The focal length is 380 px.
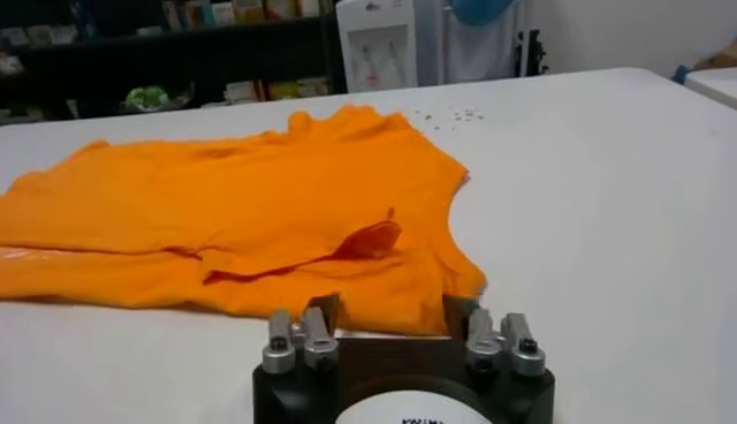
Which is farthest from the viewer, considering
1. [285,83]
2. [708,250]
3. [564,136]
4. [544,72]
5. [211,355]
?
[285,83]

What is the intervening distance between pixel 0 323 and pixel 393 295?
28.0cm

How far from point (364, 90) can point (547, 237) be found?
1447mm

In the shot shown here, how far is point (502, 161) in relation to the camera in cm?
38.6

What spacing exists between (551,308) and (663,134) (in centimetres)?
29.6

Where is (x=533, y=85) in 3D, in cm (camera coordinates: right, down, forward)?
(24.5, -19.8, 57.8)

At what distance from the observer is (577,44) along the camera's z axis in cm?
173.5

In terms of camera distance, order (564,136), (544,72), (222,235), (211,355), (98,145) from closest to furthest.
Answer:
(211,355) < (222,235) < (564,136) < (98,145) < (544,72)

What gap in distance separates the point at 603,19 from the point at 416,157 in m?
1.788

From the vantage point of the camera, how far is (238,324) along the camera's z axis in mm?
242

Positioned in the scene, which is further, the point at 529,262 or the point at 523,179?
the point at 523,179

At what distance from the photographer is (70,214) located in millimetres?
394

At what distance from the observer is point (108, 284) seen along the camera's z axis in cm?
28.8

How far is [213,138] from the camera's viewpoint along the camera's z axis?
541mm

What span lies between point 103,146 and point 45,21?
2.094 m

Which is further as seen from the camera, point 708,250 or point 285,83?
point 285,83

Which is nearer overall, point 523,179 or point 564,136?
point 523,179

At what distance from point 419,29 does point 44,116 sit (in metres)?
2.133

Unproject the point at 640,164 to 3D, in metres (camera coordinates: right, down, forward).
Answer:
(0.249, -0.048, 0.351)

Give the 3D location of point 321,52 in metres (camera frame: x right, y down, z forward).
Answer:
(-0.248, -0.799, 1.858)

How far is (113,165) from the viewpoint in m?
0.505

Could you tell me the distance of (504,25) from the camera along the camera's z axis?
5.654 ft

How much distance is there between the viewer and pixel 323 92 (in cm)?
184.6
